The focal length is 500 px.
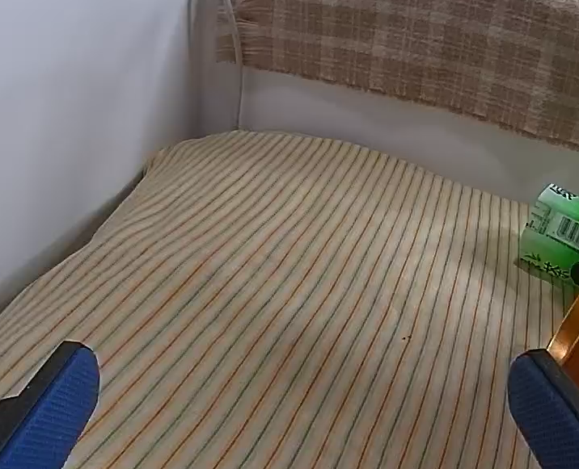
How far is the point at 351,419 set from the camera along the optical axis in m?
0.235

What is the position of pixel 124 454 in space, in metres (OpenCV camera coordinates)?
(-0.075, 0.101, 0.202)

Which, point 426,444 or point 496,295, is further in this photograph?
point 496,295

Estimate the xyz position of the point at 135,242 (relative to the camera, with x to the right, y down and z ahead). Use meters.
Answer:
(-0.106, 0.006, 0.332)

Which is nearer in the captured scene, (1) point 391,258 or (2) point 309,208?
(1) point 391,258

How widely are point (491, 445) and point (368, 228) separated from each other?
195 millimetres

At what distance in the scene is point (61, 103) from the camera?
0.327 meters

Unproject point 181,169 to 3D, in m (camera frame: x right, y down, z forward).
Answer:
(-0.096, -0.058, 0.432)

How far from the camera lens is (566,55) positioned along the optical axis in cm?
36.3

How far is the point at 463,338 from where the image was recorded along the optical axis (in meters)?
0.287

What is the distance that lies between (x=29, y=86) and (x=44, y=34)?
0.037 meters

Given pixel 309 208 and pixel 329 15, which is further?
pixel 329 15

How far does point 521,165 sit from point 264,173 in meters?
0.246

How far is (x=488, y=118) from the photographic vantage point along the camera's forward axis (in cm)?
42.5

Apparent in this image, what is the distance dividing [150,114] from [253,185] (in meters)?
0.129

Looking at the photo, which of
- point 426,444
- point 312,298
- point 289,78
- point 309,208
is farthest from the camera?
point 289,78

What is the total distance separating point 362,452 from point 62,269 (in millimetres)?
216

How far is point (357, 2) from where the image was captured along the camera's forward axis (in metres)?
0.409

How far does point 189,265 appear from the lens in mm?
319

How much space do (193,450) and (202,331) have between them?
7.8 cm

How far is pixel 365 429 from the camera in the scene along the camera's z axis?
230 mm

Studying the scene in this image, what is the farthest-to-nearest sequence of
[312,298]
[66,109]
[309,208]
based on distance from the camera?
[309,208]
[66,109]
[312,298]

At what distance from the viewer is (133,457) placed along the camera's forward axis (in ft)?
0.661
